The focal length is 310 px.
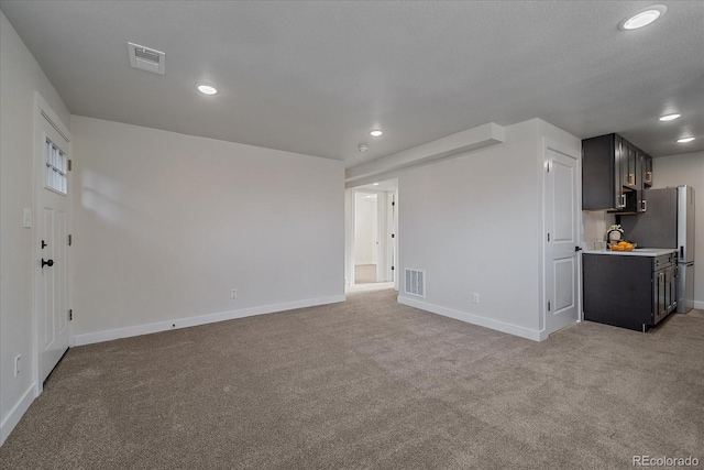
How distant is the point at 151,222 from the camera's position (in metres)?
3.75

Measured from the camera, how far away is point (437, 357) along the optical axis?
2.97m

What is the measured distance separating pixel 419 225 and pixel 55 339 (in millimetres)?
4362

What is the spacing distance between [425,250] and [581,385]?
2.65 m

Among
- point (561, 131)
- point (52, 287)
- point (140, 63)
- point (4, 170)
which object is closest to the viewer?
point (4, 170)

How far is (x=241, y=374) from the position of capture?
8.55 feet

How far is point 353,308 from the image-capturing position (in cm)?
486

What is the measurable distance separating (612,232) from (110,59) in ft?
20.6

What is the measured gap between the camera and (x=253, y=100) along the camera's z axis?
2.97 m

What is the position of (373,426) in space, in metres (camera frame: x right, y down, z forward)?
(0.13, 1.16, 1.91)

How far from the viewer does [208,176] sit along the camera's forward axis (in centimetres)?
414

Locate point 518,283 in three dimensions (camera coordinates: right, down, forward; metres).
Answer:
(1.91, 0.56, 3.62)

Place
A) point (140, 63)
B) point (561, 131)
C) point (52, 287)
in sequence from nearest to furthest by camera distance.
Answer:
point (140, 63) → point (52, 287) → point (561, 131)

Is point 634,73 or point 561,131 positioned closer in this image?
point 634,73

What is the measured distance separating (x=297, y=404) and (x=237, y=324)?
7.18 feet

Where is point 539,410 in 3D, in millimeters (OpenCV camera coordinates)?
(1237, 1154, 2078)

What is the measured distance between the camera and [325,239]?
205 inches

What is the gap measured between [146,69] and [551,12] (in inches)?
108

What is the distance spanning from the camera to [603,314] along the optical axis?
3984 millimetres

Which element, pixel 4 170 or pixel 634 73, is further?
pixel 634 73

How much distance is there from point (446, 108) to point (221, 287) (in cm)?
351

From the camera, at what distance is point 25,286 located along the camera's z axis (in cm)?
212

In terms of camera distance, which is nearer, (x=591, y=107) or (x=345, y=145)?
(x=591, y=107)
